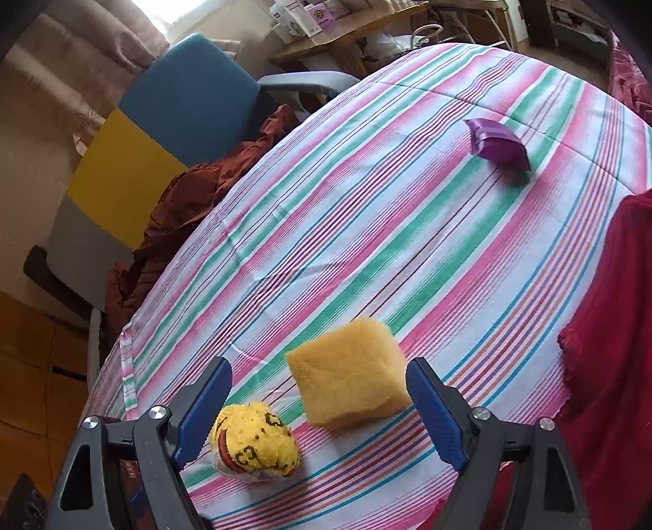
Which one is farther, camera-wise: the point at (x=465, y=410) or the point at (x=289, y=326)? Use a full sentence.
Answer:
In terms of distance to the camera, between the point at (x=465, y=410) and the point at (x=289, y=326) the larger belongs to the point at (x=289, y=326).
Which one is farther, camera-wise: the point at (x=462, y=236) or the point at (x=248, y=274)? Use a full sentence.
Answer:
In terms of distance to the camera, between the point at (x=462, y=236) and the point at (x=248, y=274) the larger belongs to the point at (x=248, y=274).
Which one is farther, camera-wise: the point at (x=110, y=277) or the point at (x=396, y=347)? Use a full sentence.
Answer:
In terms of distance to the camera, between the point at (x=110, y=277) and the point at (x=396, y=347) the larger belongs to the point at (x=110, y=277).
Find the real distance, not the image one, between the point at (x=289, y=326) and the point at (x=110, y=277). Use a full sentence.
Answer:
Between the point at (x=289, y=326) and the point at (x=110, y=277), the distance is 613 mm.
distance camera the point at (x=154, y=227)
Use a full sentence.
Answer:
The range from the camera to the point at (x=154, y=227) is 473 mm.
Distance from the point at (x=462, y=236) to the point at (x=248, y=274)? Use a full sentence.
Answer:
Measured point to point, the point at (x=248, y=274) and the point at (x=462, y=236) are 215 mm apart.
